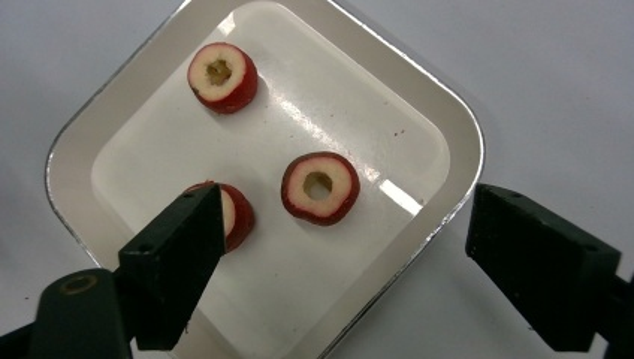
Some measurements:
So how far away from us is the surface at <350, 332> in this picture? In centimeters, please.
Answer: 13.4 centimeters
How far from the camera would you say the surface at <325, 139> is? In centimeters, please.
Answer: 14.6 centimeters
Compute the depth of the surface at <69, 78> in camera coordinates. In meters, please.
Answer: 0.175 meters
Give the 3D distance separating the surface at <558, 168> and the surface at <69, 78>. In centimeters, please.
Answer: 24.3 centimeters
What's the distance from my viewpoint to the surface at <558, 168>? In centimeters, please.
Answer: 13.2 centimeters
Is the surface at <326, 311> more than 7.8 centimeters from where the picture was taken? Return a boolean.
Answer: True
